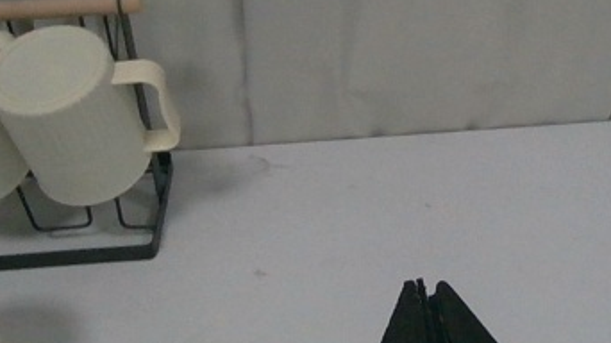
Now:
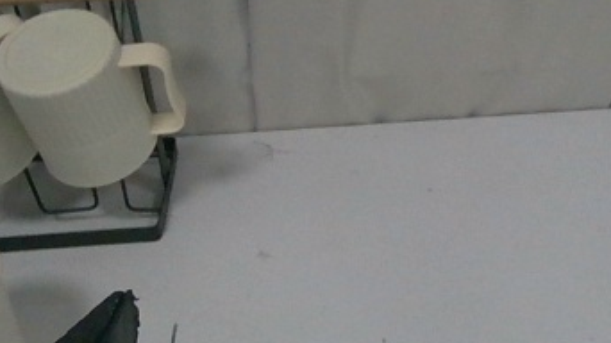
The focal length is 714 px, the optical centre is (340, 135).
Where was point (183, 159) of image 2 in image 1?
[178, 175]
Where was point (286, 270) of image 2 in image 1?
[283, 289]
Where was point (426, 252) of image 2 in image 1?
[424, 270]
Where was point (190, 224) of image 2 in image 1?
[185, 241]
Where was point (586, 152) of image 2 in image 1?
[587, 166]
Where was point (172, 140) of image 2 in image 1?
[167, 155]
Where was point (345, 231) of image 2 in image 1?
[343, 248]
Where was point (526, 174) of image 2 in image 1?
[525, 188]
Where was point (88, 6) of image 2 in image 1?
[81, 22]
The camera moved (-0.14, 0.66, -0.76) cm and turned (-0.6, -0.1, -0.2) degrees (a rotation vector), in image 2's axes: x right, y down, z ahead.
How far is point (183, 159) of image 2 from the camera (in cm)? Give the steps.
In image 1: (178, 175)
Lens distortion: small
Without the rotation = (178, 175) rotated by (0.6, 0.1, 0.2) degrees = (179, 167)
Shift in y = 167 - 159 = 8 px, too small to triangulate
Estimated depth ≈ 62.6 cm
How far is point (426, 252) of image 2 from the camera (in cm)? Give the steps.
In image 1: (424, 270)
Lens distortion: small
Without the rotation = (424, 270) rotated by (0.6, 0.1, 0.2) degrees = (425, 263)
Shift in y = 263 - 252 = 11 px
Pixels from centre = 263 - 135 = 128 px
Depth = (focal length × move down - pixels from centre × move ahead) / shift = (714 × 0.66 - 128 × (-0.76)) / 11 = (471.24 - (-97.28)) / 11 = 568.52 / 11 = 51.7 cm
